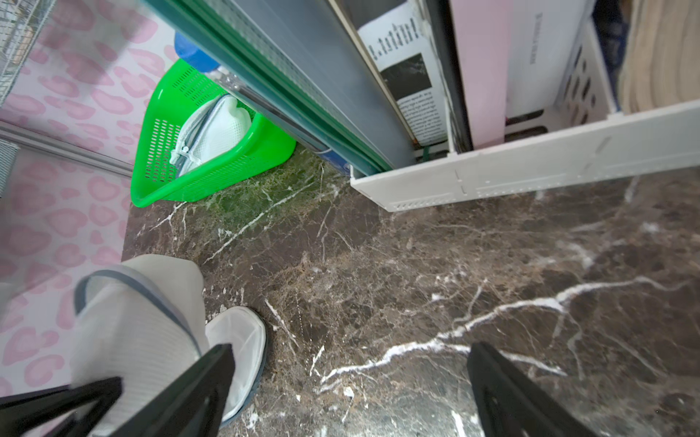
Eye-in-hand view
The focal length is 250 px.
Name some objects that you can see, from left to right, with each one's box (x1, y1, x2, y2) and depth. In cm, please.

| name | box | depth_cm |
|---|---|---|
| green plastic basket | [131, 60, 296, 207] | 51.2 |
| white mesh pouch | [171, 94, 252, 176] | 43.4 |
| gray binder | [229, 0, 415, 168] | 12.5 |
| white plastic basket | [351, 20, 700, 212] | 14.0 |
| pink book | [450, 0, 513, 149] | 9.8 |
| white book | [506, 0, 594, 118] | 15.2 |

